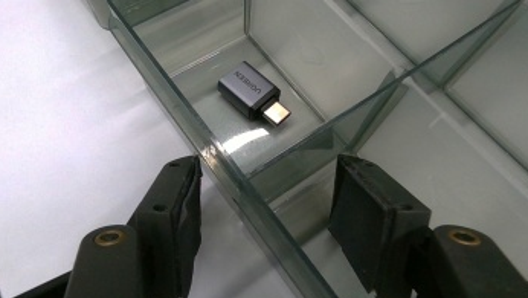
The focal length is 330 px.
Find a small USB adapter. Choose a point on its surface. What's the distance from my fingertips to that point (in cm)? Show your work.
Where the fingertips would meet: pixel (277, 202), depth ≈ 11.2 cm
Small USB adapter: pixel (246, 87), depth ≈ 11.7 cm
Ahead = object depth - fingertip depth = 11.7 - 11.2 = 0.5 cm
Right of the fingertips ≈ -1.0 cm
Down from the fingertips ≈ -4.0 cm
Distance = sqrt(ahead^2 + right^2 + down^2) = sqrt(0.5^2 + (-1.0)^2 + (-4.0)^2) = 4.2 cm
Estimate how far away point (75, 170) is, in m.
0.11
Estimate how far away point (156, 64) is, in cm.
7.1
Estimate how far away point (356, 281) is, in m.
0.10
